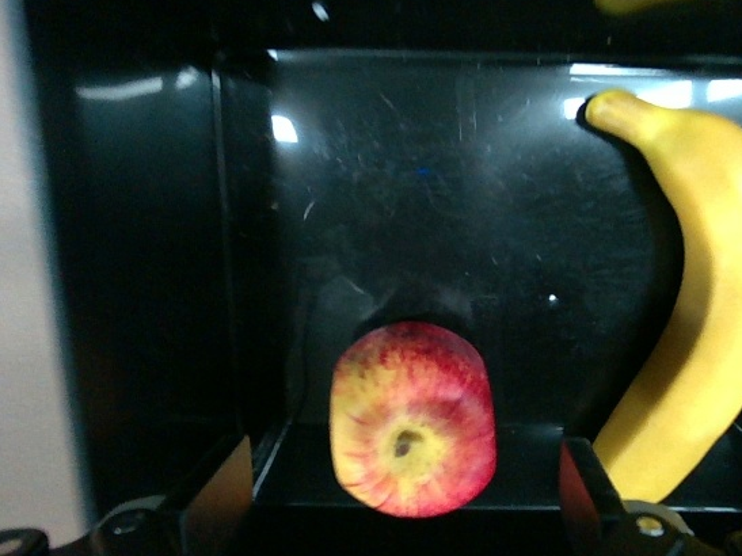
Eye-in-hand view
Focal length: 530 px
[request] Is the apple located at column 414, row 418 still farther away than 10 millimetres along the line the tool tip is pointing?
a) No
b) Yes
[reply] b
